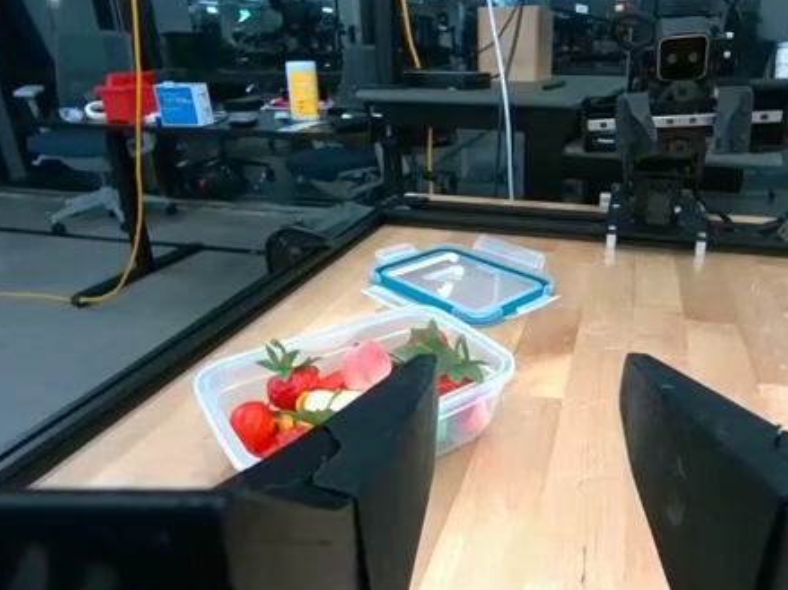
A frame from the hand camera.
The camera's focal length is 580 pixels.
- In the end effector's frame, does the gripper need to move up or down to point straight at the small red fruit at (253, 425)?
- down
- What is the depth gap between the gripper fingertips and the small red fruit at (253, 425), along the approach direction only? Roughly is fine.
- approximately 7 inches
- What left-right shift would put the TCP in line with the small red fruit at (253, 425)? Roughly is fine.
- 5 inches to the left
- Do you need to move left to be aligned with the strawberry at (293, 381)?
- yes
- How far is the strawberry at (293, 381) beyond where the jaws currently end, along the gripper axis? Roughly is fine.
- approximately 8 inches
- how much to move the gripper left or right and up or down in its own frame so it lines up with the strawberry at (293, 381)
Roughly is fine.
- 5 inches to the left, then 5 inches down
